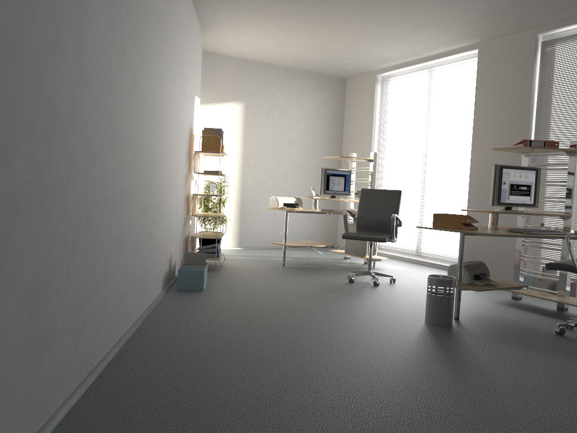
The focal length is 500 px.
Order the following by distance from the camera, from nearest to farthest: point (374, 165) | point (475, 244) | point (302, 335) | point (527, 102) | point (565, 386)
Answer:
point (565, 386), point (302, 335), point (527, 102), point (475, 244), point (374, 165)

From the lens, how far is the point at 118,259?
2.92 metres

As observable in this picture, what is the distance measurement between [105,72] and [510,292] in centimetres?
464

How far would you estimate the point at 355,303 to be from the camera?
4499 mm

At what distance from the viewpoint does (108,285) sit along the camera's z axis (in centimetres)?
274

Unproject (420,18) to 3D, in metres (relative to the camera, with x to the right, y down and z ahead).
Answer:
(1.49, -2.24, 5.66)

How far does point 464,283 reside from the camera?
4107 mm

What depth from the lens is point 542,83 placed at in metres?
5.78

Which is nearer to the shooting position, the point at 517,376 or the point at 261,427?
the point at 261,427

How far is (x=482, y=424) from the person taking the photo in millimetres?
2202

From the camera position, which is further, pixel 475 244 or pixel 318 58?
pixel 318 58

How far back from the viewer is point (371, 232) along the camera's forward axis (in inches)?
229

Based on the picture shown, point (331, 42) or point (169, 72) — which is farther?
point (331, 42)

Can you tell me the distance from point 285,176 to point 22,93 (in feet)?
22.3

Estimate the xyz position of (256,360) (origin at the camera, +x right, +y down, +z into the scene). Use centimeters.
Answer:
(-18, 83, 287)

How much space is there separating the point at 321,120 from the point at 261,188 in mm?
1653

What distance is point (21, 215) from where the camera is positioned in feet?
5.49

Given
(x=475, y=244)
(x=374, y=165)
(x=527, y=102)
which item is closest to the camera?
(x=527, y=102)

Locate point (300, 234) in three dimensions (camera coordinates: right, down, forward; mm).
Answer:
(199, 315, 8601)

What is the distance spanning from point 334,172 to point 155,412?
201 inches

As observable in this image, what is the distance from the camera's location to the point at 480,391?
258 cm

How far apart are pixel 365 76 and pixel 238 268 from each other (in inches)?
167

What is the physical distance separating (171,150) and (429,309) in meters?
2.64
